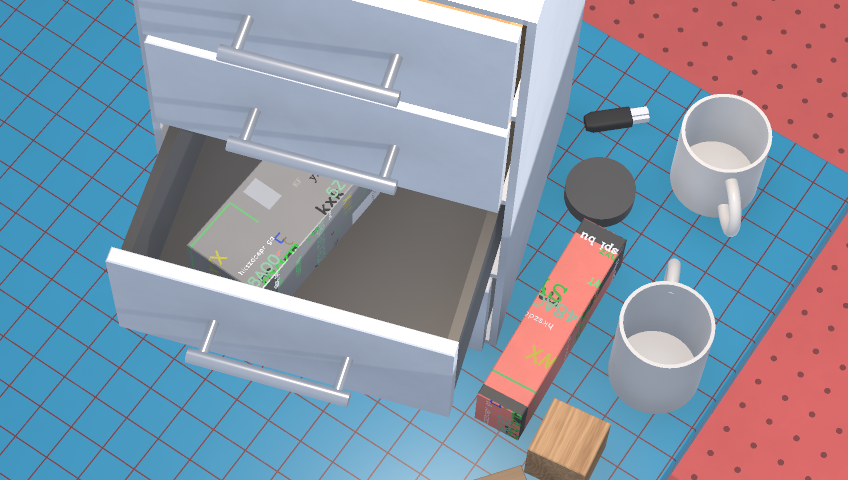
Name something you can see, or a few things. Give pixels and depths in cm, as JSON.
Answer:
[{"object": "mug", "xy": [720, 157], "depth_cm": 194.7}]

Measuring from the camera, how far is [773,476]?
2.749 metres

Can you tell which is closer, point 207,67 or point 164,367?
point 207,67

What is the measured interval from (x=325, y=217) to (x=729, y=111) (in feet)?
1.297

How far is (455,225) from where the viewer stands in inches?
69.73

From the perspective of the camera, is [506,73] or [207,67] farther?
[207,67]

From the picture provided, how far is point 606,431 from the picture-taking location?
1.783 metres

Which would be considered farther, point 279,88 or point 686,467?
point 686,467

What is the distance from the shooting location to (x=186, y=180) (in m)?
1.774

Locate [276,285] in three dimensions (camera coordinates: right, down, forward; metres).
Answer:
(-0.108, 0.033, 1.694)

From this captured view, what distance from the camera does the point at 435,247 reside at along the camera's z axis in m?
1.762

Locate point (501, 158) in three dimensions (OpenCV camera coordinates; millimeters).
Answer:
(53, -55, 1573)

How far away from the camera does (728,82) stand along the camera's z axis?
2997 mm

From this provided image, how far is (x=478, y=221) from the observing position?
1773mm

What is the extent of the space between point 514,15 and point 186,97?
11.54 inches

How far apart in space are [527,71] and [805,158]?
532 millimetres

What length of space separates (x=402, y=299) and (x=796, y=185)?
0.395 m

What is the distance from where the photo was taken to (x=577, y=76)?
198.5 cm
